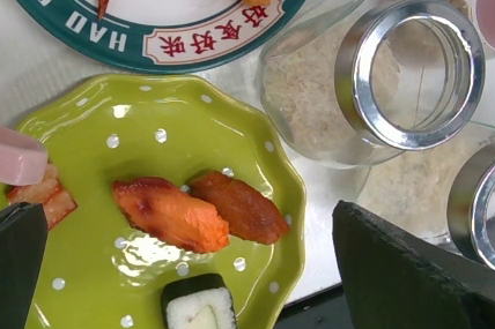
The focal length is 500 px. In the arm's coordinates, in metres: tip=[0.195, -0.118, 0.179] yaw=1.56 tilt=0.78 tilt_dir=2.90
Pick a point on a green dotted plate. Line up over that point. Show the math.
Green dotted plate: pixel (132, 127)
Spot straight below the gripper: (132, 152)
Error right in the picture ≈ 0.000 m
Error up in the picture ≈ 0.015 m
Picture right, in the arm's axes = (cos(yaw), sin(yaw)) = (cos(1.56), sin(1.56)) = (0.011, 1.000)
Picture up, in the arm's axes = (-sin(yaw), cos(yaw)) = (-1.000, 0.011)
Move = error right · picture right + error up · picture up = 0.000 · (0.011, 1.000) + 0.015 · (-1.000, 0.011) = (-0.015, 0.000) m
Goal = tip + move = (0.195, -0.118) + (-0.015, 0.000) = (0.180, -0.118) m
Length of the move = √((-0.015)² + 0.000²) = 0.015 m
Lined up before moving (within 0.02 m)? 0.015 < 0.02, so yes
